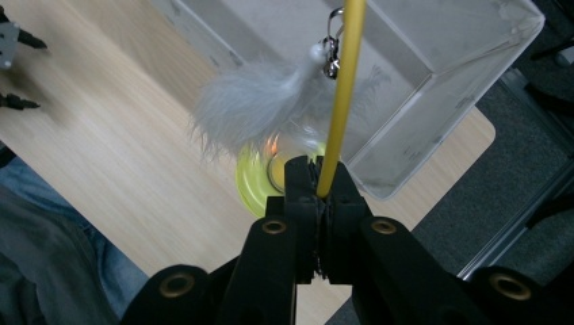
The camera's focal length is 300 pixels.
pixel [72, 79] distance from lens: 470 mm
sensor-to-pixel [548, 171] distance: 1200 mm
nearer item, pixel [95, 100] vs pixel [469, 188]: Pixel [95, 100]
real distance pixel [95, 100] to pixel [72, 79]: 50 mm
pixel [548, 171] distance from pixel [469, 188]: 351 mm
pixel [146, 169] depth from viewpoint: 477 mm
pixel [531, 159] camera depth: 1194 mm
